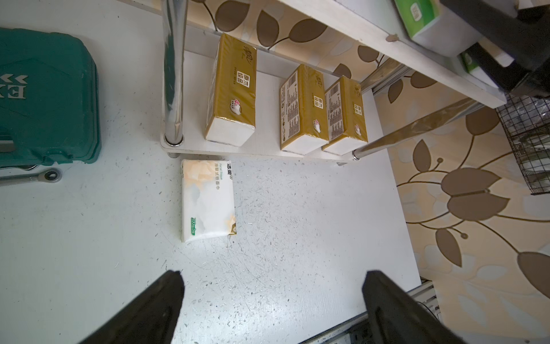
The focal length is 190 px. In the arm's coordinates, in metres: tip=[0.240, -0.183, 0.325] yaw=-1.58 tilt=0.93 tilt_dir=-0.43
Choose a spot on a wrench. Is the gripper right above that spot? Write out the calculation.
Wrench: at (50, 176)
Going straight down, the gripper lands at: (192, 256)
Offset right in the image ≈ -0.218 m
Offset up in the image ≈ 0.112 m
Image right, in the arm's axes = (cos(yaw), sin(yaw)) = (cos(-1.58), sin(-1.58)) = (-0.009, -1.000)
Image up, in the arm's axes = (-sin(yaw), cos(yaw)) = (1.000, -0.009)
Move = offset right × image right + offset up × image up = -0.218 × (-0.009, -1.000) + 0.112 × (1.000, -0.009) = (0.114, 0.217) m
Goal = tip + move = (0.240, -0.183) + (0.114, 0.217) = (0.354, 0.034) m
Distance to move = √(0.114² + 0.217²) = 0.245 m
Lined up (within 0.02 m)? 0.245 ≥ 0.02, so no
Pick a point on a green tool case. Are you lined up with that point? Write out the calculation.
Green tool case: at (48, 72)
Going straight down, the gripper lands at: (192, 256)
Offset right in the image ≈ -0.234 m
Offset up in the image ≈ 0.240 m
Image right, in the arm's axes = (cos(yaw), sin(yaw)) = (cos(-1.58), sin(-1.58)) = (-0.009, -1.000)
Image up, in the arm's axes = (-sin(yaw), cos(yaw)) = (1.000, -0.009)
Move = offset right × image right + offset up × image up = -0.234 × (-0.009, -1.000) + 0.240 × (1.000, -0.009) = (0.242, 0.232) m
Goal = tip + move = (0.240, -0.183) + (0.242, 0.232) = (0.482, 0.049) m
Distance to move = √(0.242² + 0.232²) = 0.335 m
Lined up (within 0.02 m)? 0.335 ≥ 0.02, so no
